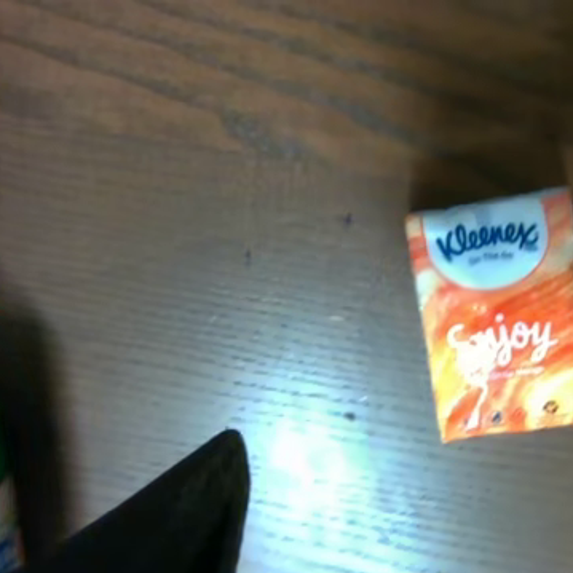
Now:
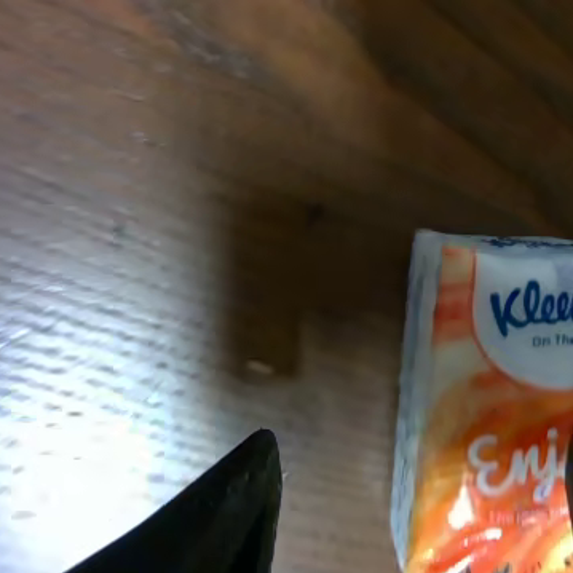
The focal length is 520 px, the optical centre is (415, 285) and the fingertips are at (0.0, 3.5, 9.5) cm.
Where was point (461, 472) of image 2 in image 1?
[447, 352]
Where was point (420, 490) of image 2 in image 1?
[427, 371]
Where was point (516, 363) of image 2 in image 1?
[462, 277]
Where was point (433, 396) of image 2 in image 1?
[421, 309]
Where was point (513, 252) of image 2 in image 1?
[449, 211]
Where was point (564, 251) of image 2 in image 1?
[486, 202]
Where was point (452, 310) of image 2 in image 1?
[415, 253]
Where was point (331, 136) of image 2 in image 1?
[344, 173]
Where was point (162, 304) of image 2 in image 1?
[277, 290]
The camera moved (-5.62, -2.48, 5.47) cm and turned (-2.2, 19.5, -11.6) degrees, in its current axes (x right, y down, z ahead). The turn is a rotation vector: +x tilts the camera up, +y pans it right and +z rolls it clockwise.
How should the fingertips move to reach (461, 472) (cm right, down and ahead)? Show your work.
In image 1: (447, 352)
Lens distortion: small
Corrected for the turn = (447, 352) rotated by (2.2, -19.5, 11.6) degrees = (255, 321)
Disparity in x = 255 - 461 = -206 px
Pixels from centre = 255 - 415 = -160 px
Depth = (focal length * move right - pixels from centre * move ahead) / disparity = (520 * (-5.62) - (-160) * 5.47) / (-206) = (-2922.4 - (-875.2)) / (-206) = -2047.2 / (-206) = 9.9 cm
Right of the camera = (x - centre x) * depth / focal length = (461 - 415) * 9.9 / 520 = 0.9 cm
Down from the camera = (y - centre y) * depth / focal length = (472 - 285) * 9.9 / 520 = 3.6 cm
Offset = (right, down, depth) - fingertips = (0.9, 3.6, 9.9) - (0.0, 3.5, 9.5) = (0.9, 0.1, 0.4) cm
Between the fingers? yes
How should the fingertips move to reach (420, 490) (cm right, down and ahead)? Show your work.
In image 1: (427, 371)
Lens distortion: small
Corrected for the turn = (427, 371) rotated by (2.2, -19.5, 11.6) degrees = (229, 337)
Disparity in x = 229 - 420 = -191 px
Pixels from centre = 229 - 415 = -186 px
Depth = (focal length * move right - pixels from centre * move ahead) / disparity = (520 * (-5.62) - (-186) * 5.47) / (-191) = (-2922.4 - (-1017.42)) / (-191) = -1904.98 / (-191) = 10.0 cm
Right of the camera = (x - centre x) * depth / focal length = (420 - 415) * 10.0 / 520 = 0.1 cm
Down from the camera = (y - centre y) * depth / focal length = (490 - 285) * 10.0 / 520 = 3.9 cm
Offset = (right, down, depth) - fingertips = (0.1, 3.9, 10.0) - (0.0, 3.5, 9.5) = (0.1, 0.4, 0.5) cm
Between the fingers? yes
